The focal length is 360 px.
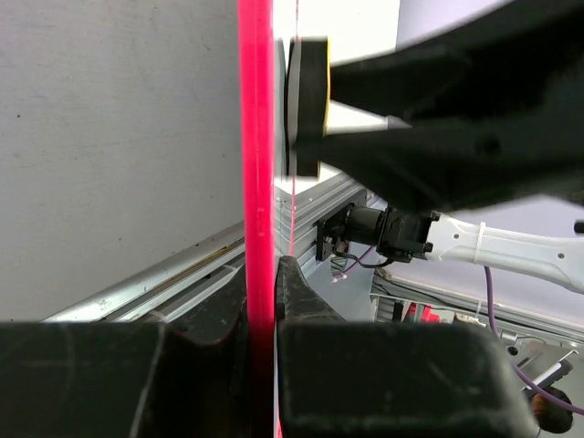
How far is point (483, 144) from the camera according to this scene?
13.4cm

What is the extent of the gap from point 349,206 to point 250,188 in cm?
54.3

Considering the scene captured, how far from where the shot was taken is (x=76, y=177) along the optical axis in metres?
0.21

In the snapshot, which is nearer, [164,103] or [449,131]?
[449,131]

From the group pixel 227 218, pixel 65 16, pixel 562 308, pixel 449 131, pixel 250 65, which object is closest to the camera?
pixel 250 65

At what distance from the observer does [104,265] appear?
23.5cm

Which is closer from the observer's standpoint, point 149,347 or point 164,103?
point 149,347

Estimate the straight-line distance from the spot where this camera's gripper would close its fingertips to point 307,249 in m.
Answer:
0.37

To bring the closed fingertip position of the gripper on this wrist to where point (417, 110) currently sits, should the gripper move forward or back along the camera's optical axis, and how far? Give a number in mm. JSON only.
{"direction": "forward", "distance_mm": 29}

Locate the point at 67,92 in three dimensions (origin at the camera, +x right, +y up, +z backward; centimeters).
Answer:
(-11.8, 7.1, -19.3)

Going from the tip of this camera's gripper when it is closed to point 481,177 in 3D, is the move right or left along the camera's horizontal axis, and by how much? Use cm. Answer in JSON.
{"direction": "right", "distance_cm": 8.3}

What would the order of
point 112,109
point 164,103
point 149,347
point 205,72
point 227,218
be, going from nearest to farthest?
point 149,347
point 112,109
point 164,103
point 205,72
point 227,218

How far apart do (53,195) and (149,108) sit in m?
0.08

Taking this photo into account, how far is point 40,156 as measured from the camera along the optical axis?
0.19 metres

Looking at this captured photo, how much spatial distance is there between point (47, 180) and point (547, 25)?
0.788 feet

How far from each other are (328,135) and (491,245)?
1.387ft

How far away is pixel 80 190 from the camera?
0.691 feet

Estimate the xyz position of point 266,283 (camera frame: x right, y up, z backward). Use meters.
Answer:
(-0.004, -0.014, -0.082)

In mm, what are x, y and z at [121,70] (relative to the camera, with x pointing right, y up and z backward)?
(-100, 93, -217)

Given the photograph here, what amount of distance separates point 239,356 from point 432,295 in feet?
2.86

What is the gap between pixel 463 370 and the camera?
0.03 m

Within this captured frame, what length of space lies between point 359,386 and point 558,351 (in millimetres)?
1040

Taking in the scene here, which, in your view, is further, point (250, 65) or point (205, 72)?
point (205, 72)

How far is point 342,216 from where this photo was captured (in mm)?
587

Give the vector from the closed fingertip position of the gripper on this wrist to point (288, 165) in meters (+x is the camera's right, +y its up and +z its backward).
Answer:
(0.007, 0.042, -0.012)

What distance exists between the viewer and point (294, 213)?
0.46 metres

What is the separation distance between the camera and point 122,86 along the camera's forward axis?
220mm
